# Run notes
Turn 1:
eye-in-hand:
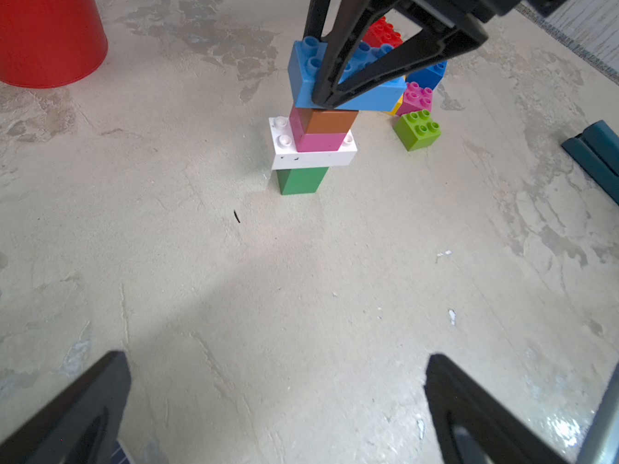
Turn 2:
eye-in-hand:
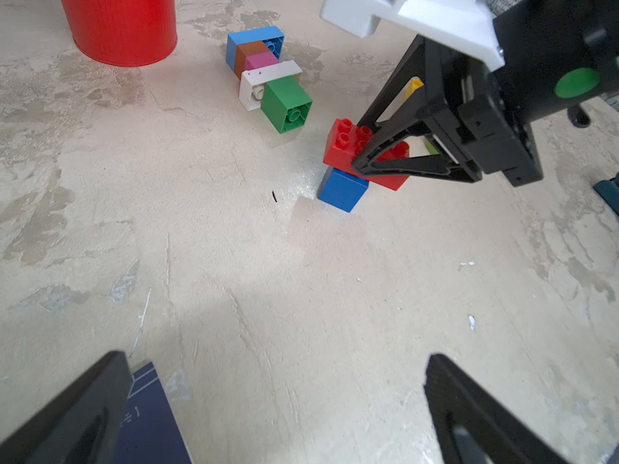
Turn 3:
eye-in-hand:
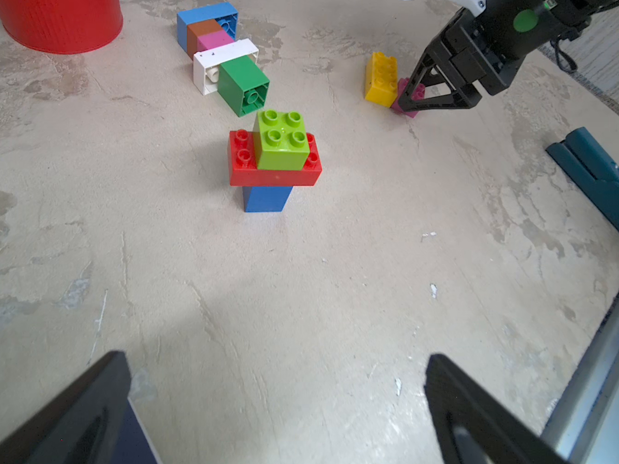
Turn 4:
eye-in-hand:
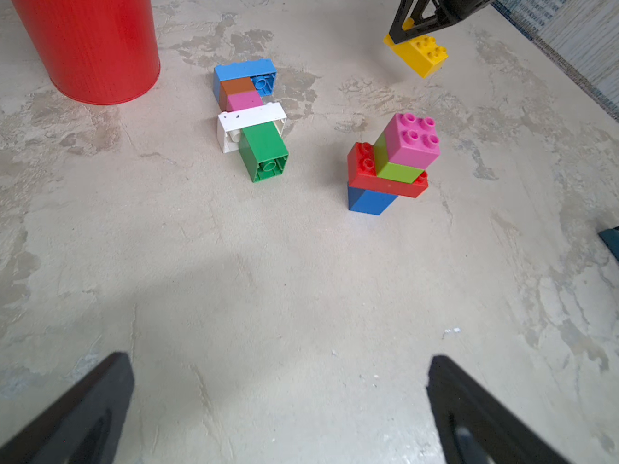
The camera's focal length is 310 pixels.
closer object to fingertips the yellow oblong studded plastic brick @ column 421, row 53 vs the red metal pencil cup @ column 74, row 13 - The red metal pencil cup.
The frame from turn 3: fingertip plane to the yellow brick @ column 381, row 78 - 12 inches.
